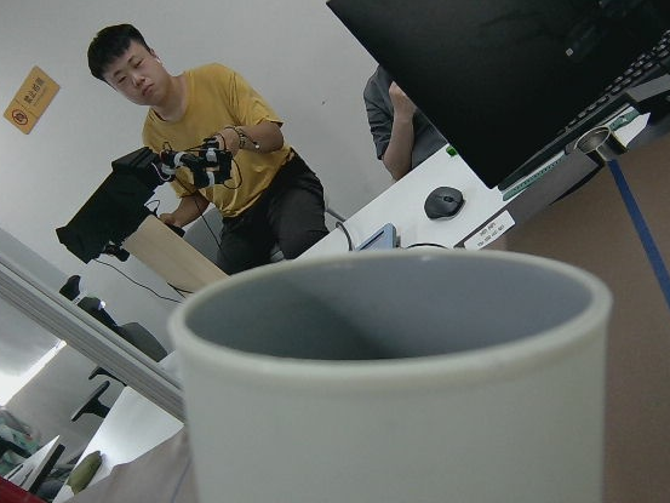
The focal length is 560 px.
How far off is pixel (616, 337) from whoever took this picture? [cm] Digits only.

46.5

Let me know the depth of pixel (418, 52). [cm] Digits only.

64.8

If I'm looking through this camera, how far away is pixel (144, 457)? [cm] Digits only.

116.0

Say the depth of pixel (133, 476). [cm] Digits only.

113.1

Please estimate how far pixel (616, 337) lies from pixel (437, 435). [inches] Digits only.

17.4

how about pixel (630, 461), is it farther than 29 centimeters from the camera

yes

